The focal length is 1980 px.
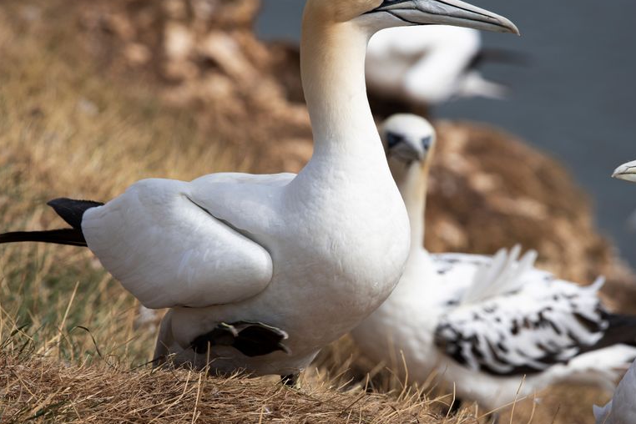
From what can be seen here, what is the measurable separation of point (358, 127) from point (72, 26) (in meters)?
13.9

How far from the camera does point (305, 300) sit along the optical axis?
639 centimetres

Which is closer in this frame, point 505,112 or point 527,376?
point 527,376

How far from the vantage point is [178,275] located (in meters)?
6.68

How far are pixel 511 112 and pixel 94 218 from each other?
32.4 m

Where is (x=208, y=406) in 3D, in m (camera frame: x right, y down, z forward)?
(-0.34, 0.60, 6.10)

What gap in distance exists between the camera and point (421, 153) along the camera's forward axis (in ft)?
35.3

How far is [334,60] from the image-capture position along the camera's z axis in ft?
22.0

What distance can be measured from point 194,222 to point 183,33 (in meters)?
14.5

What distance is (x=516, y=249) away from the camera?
10.9 metres

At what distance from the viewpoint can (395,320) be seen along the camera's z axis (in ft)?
33.8

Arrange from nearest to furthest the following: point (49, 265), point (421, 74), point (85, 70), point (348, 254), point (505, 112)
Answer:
1. point (348, 254)
2. point (49, 265)
3. point (85, 70)
4. point (421, 74)
5. point (505, 112)

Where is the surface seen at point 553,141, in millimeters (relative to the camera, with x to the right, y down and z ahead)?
(4468, -1336, 37546)

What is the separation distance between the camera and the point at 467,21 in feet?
21.3

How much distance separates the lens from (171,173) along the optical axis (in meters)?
12.7

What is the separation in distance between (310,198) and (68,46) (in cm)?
1257

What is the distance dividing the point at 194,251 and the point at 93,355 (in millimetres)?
664

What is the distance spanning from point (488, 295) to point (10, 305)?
11.2 feet

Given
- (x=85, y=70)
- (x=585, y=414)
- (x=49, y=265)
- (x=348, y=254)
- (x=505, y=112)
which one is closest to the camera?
(x=348, y=254)

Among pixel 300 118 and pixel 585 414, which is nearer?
pixel 585 414

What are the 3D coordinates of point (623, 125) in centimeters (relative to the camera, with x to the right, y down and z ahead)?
(601, -170, 3891)

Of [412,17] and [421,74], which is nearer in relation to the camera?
[412,17]

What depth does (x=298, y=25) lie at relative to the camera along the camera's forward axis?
39.5 metres
